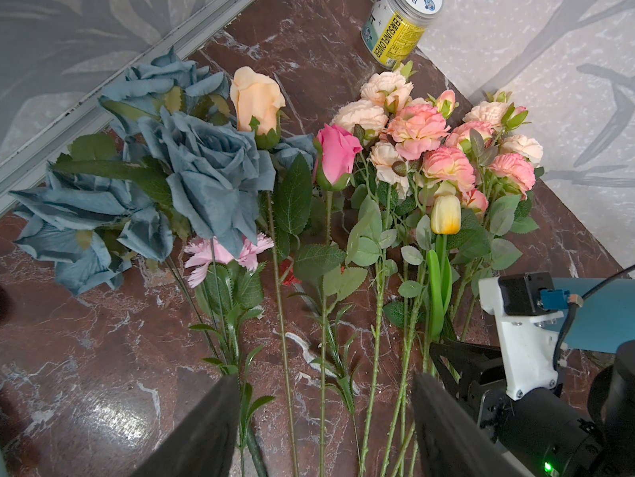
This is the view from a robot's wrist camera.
1. Tell me the distance from the viewpoint to the yellow tulip at (x=445, y=214). Use mm. Just the number.
300
2. Say whether pixel (x=150, y=138) sits closer to the lens than pixel (x=620, y=234) does. Yes or no?
yes
3. distance the yellow tulip at (x=445, y=214) and pixel (x=17, y=355)
Use mm. Just the number.
421
4. Guess how far pixel (x=334, y=169) is from the lens. Use mm. Just the number.
257
5. Roughly how far is pixel (x=560, y=27) from pixel (x=620, y=234) in the actual scene? Use mm. Just the number.
408
6. Please report the distance between the lens and pixel (x=560, y=27). Use mm. Just the number.
350
7. Is pixel (x=492, y=63) less than 800 mm out from the lens? Yes or no?
yes
